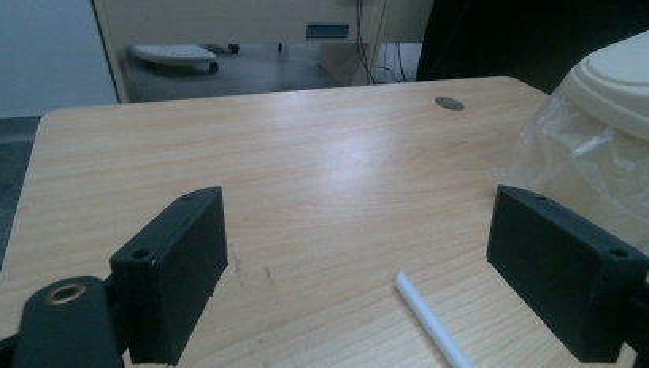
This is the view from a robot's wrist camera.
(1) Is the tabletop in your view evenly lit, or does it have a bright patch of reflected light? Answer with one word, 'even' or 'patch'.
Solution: patch
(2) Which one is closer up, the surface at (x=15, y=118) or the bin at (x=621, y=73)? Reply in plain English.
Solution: The bin at (x=621, y=73) is in front.
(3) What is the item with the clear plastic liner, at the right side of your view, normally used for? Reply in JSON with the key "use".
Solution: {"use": "holding rubbish"}
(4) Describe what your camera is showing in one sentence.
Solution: Two dark gripper fingers are held open over a light wood-look table with a thin white stick on it, beside a whitish container with a clear plastic bag at the right.
